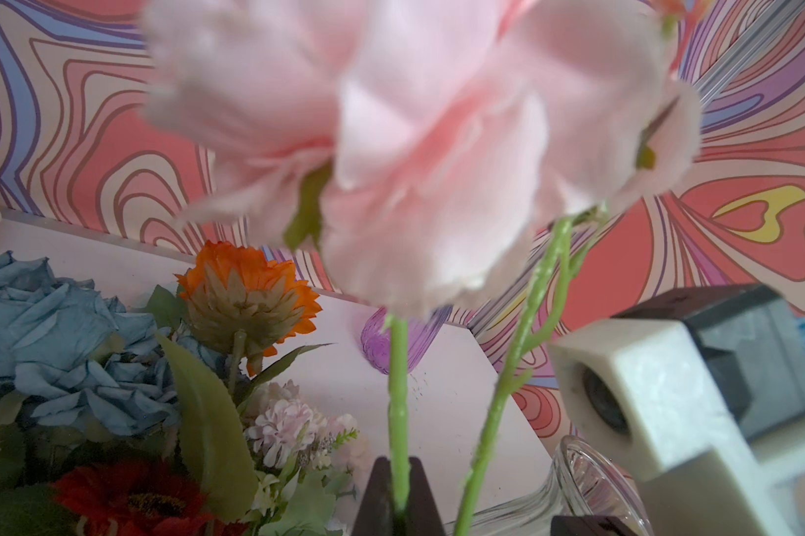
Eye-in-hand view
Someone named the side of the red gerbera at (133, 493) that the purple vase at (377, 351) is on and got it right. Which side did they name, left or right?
right
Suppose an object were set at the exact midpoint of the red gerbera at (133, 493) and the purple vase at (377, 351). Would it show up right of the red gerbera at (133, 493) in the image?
yes
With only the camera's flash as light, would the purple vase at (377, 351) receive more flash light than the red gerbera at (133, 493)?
no
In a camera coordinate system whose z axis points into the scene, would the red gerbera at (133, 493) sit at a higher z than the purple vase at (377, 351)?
no
